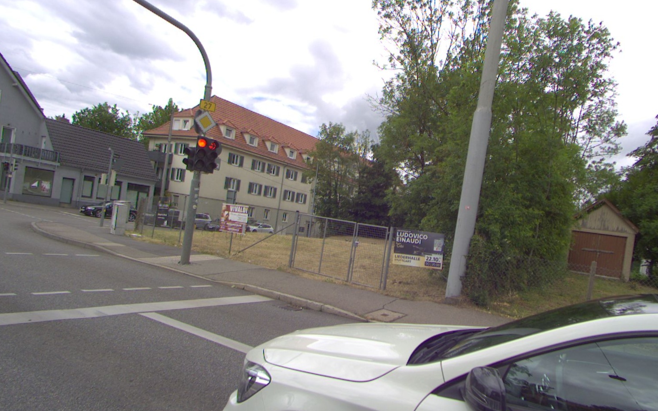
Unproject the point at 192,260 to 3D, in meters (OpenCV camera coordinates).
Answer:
(-3.76, 1.50, 12.44)

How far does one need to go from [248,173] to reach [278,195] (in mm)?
6206

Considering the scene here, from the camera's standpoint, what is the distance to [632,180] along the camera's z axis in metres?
21.0

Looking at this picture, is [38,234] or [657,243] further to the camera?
[657,243]

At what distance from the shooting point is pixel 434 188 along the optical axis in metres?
11.8

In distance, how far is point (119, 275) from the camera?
9150 millimetres

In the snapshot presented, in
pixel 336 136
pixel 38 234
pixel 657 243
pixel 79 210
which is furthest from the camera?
pixel 336 136

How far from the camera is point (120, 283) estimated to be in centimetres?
837

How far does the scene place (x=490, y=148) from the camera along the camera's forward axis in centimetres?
1093

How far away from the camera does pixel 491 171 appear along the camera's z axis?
1139 cm

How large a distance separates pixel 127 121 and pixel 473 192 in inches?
2008

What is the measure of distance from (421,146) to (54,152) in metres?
31.8

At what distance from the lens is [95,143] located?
43.2 meters

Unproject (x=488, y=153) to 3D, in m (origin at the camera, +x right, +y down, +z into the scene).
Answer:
(3.64, -1.13, 9.79)

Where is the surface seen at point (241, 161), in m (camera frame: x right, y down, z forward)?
(-10.54, -5.08, 54.70)

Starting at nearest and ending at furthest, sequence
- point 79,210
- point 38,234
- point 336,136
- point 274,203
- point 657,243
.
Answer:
point 38,234, point 657,243, point 79,210, point 336,136, point 274,203

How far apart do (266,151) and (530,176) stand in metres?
49.3

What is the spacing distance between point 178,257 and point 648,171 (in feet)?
73.1

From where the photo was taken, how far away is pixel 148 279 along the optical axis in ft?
30.2

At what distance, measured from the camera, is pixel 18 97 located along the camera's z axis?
3974 centimetres

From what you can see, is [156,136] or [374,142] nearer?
[374,142]

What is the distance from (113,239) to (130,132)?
139ft

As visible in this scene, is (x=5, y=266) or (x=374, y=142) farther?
(x=374, y=142)
